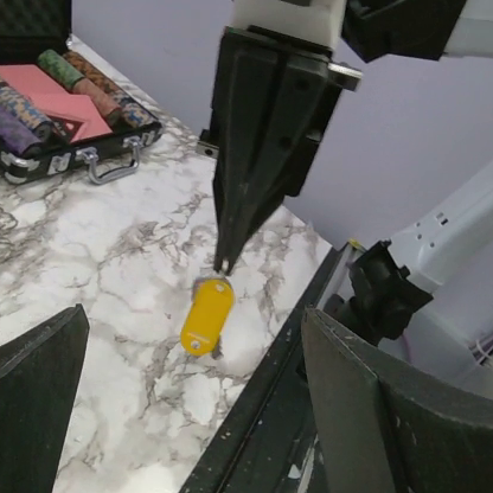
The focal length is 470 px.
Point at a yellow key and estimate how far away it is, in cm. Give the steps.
Pixel: (213, 298)
Endpoints: (189, 310), (224, 322)
Size in the image = √((224 − 189)² + (322 − 310)²) = 37 px
Real size ≈ 2.2 cm
Distance from the camera = focal length × real size ÷ size in the image = 470 × 2.2 ÷ 37 = 27.9 cm
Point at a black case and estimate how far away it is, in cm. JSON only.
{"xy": [8, 15], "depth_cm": 64.0}
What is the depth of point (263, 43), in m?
0.243
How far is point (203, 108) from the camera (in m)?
0.873
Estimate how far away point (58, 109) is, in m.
0.606
